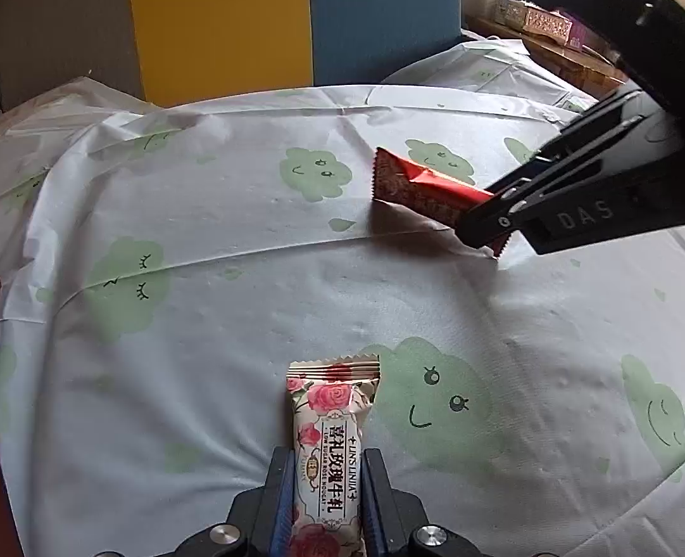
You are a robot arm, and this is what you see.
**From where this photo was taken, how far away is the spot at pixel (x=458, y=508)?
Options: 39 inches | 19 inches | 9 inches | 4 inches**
4 inches

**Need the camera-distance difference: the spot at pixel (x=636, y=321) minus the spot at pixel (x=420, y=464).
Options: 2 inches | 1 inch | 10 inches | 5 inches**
2 inches

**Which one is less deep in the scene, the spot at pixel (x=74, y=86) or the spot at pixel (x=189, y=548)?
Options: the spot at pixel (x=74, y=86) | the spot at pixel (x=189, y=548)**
the spot at pixel (x=189, y=548)

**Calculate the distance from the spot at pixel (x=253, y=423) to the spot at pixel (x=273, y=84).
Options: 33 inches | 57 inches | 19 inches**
33 inches

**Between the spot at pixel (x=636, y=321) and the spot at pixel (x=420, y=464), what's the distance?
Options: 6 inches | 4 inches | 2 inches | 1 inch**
6 inches

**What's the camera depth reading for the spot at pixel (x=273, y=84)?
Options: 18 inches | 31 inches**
31 inches

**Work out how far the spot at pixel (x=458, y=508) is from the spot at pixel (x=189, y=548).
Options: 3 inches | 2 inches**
3 inches

